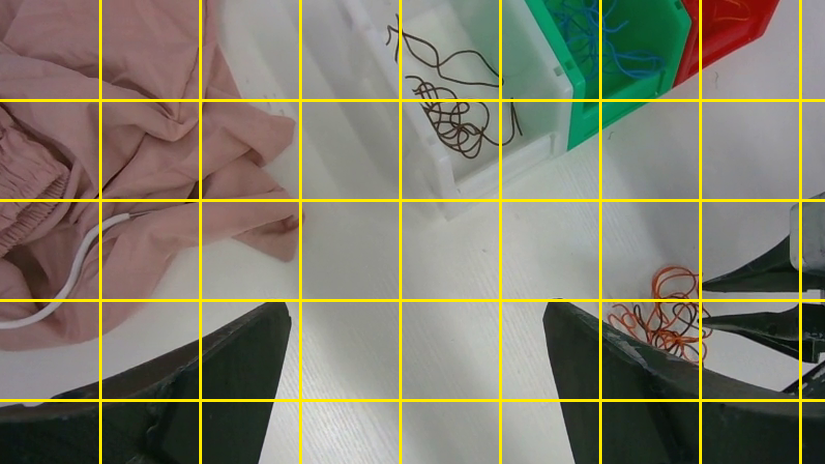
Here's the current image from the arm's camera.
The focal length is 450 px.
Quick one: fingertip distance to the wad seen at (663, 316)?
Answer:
approximately 35.8 cm
